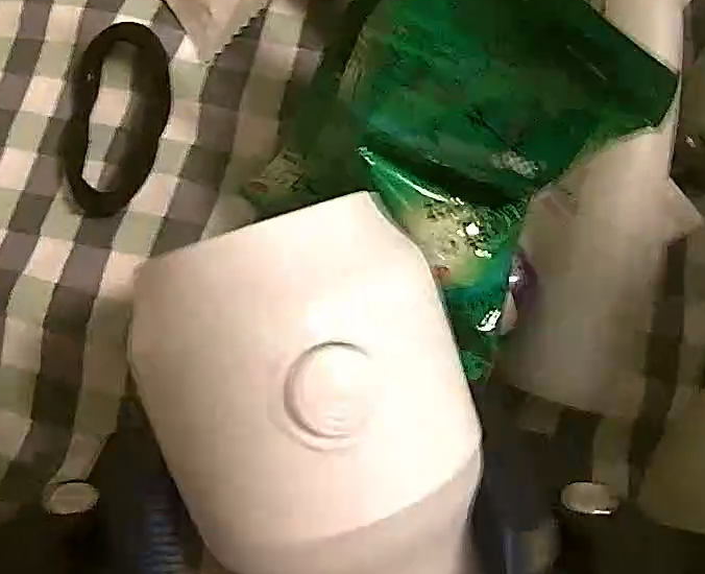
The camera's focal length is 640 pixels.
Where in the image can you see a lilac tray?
not visible
Distance of the surface at <22, 557> from the lens? In cm, please. Leave out the unit.
6.8
